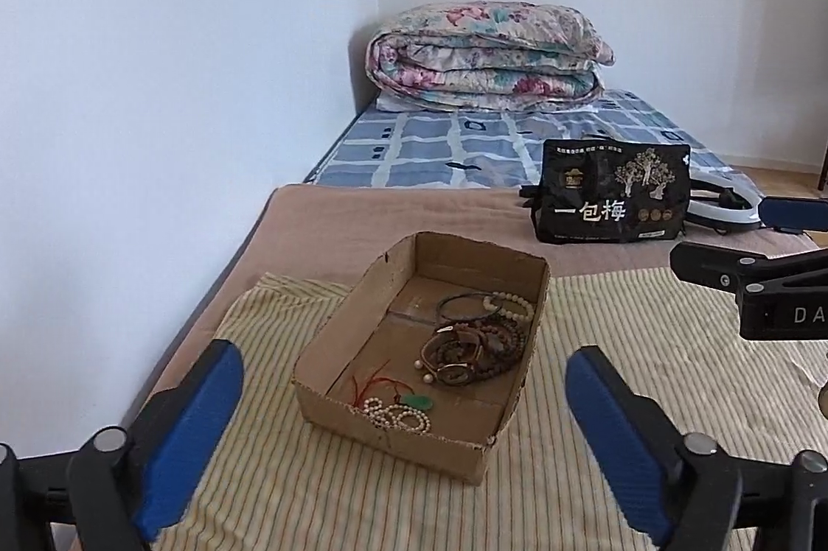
Determine whether the box @ (x=383, y=320) is wider than 50 centimeters.
A) Yes
B) No
B) No
